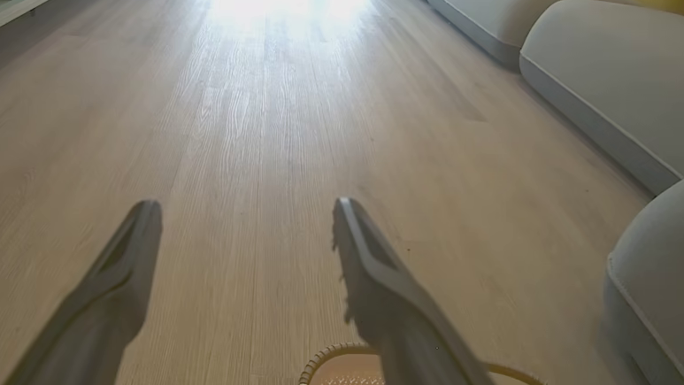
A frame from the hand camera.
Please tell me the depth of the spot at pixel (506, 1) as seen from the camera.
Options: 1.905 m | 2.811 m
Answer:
1.905 m
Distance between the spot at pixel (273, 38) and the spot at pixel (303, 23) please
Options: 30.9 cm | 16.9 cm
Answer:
30.9 cm
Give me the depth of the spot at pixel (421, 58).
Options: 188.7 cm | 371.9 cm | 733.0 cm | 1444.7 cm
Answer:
188.7 cm
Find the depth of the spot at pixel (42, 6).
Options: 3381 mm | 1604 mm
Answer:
1604 mm
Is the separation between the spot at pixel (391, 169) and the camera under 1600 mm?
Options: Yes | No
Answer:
Yes
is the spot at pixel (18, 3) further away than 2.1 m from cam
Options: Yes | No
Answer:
No
